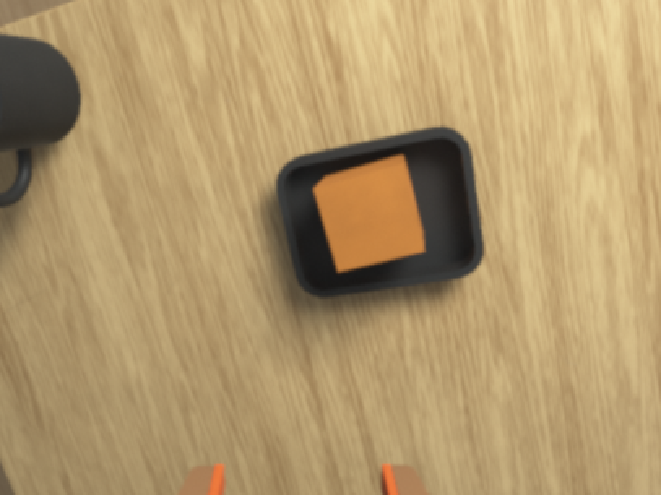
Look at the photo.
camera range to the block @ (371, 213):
33.5 cm.
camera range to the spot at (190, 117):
39.1 cm.
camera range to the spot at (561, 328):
39.5 cm.
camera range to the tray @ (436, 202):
38.1 cm.
